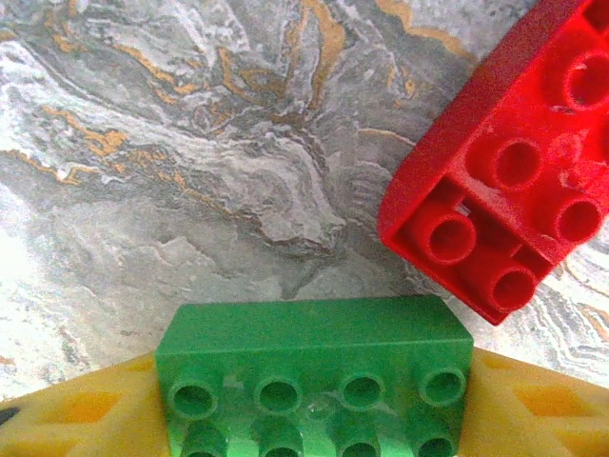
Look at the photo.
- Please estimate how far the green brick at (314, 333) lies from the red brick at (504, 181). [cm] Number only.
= 4.7
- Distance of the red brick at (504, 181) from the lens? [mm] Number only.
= 64
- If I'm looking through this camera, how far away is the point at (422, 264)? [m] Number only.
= 0.070
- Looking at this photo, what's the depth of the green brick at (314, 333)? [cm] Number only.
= 7.9
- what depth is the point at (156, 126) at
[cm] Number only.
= 7.7
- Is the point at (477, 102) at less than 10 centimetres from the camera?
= Yes.
